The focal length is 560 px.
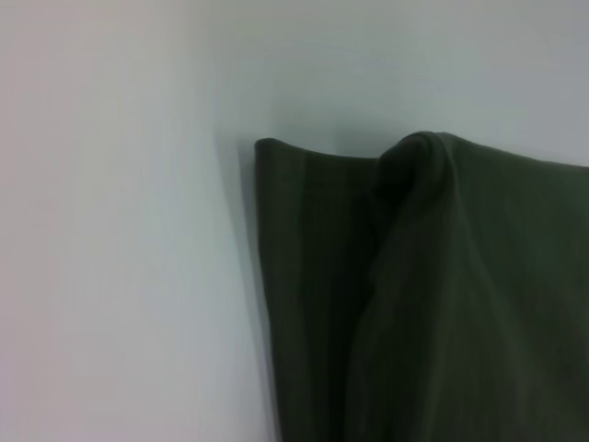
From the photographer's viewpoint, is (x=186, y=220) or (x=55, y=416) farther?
(x=186, y=220)

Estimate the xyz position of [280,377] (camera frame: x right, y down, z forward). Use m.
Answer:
(-0.003, 0.051, 0.188)

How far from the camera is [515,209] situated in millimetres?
240

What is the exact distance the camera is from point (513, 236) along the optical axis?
234 millimetres

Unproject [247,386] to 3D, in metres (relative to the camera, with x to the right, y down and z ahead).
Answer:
(-0.013, 0.053, 0.184)

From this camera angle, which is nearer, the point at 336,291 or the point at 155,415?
the point at 155,415

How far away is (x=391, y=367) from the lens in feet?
0.60

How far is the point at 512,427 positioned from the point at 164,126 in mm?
165

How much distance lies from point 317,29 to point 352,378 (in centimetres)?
15.0

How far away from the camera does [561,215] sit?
255 millimetres

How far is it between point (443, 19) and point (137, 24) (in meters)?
0.17

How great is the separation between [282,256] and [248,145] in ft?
0.15

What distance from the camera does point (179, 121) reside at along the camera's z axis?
200 mm

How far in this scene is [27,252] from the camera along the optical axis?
163 millimetres

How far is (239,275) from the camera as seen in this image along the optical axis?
7.64 inches

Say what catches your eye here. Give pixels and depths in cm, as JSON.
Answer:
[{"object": "shirt", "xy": [442, 304], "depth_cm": 18.9}]

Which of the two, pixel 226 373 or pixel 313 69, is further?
pixel 313 69

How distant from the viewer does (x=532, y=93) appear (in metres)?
0.32
